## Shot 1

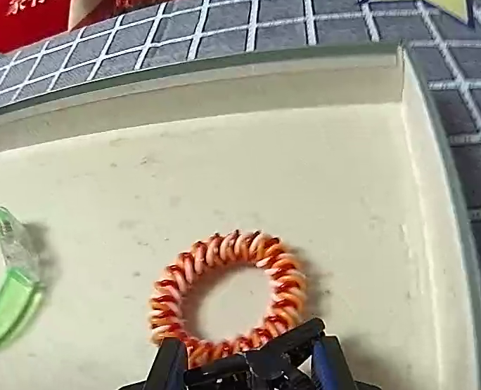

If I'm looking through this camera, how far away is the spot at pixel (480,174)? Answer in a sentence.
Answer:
The spot at pixel (480,174) is at a depth of 16.6 cm.
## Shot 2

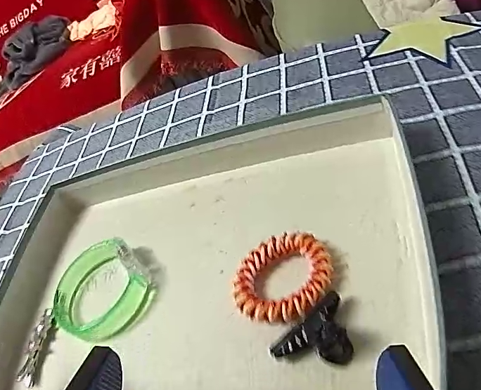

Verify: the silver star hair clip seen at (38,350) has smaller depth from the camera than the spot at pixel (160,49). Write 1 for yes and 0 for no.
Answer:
1
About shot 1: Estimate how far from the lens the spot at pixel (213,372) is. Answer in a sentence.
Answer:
The distance from the camera to the spot at pixel (213,372) is 11.4 cm.
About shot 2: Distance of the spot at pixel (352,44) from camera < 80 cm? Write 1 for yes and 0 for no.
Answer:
1
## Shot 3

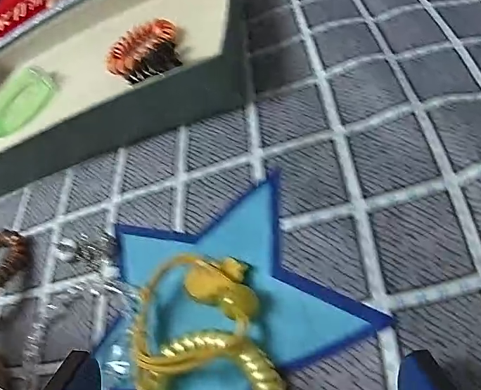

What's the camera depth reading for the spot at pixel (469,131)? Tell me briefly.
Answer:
The spot at pixel (469,131) sits 16.8 cm from the camera.
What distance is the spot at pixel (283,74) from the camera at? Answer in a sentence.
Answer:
The estimated depth of the spot at pixel (283,74) from the camera is 23.4 cm.
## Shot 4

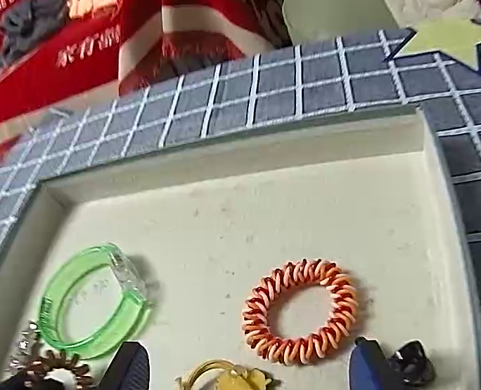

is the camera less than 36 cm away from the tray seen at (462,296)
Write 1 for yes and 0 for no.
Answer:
1
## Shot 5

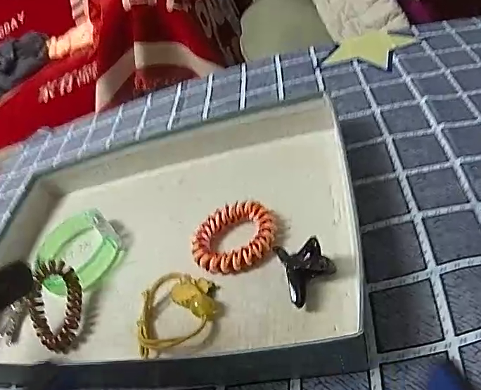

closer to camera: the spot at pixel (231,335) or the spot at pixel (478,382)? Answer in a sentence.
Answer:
Checking the spot at pixel (231,335) against the spot at pixel (478,382), the one with less depth is the spot at pixel (478,382).
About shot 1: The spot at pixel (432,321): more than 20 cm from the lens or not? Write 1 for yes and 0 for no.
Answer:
0
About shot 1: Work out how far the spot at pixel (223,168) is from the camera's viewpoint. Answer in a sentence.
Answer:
The spot at pixel (223,168) has a depth from the camera of 19.8 cm.
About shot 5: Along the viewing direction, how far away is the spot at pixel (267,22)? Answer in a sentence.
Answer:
The spot at pixel (267,22) is at a depth of 75.8 cm.
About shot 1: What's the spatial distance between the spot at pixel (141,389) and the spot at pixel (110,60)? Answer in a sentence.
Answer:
The Euclidean distance from the spot at pixel (141,389) to the spot at pixel (110,60) measures 26.9 cm.
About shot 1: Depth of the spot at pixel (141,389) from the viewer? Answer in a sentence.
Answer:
Seen from the camera, the spot at pixel (141,389) lies at a depth of 9.0 cm.
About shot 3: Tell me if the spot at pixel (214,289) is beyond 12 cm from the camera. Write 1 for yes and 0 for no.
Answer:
1
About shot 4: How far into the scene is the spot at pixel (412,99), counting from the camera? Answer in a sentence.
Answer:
From where the picture was taken, the spot at pixel (412,99) is about 29.2 cm away.
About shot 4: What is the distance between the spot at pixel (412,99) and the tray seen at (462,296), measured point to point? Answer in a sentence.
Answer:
Measured point to point, the spot at pixel (412,99) and the tray seen at (462,296) are 17.5 cm apart.
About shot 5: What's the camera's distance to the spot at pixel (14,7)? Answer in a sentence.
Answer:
The camera is separated from the spot at pixel (14,7) by 145.8 cm.
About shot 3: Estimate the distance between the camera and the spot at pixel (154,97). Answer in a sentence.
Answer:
The scene depth at the spot at pixel (154,97) is 22.0 cm.
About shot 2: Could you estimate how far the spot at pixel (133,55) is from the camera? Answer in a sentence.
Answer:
The spot at pixel (133,55) lies at roughly 91.8 cm from the camera.
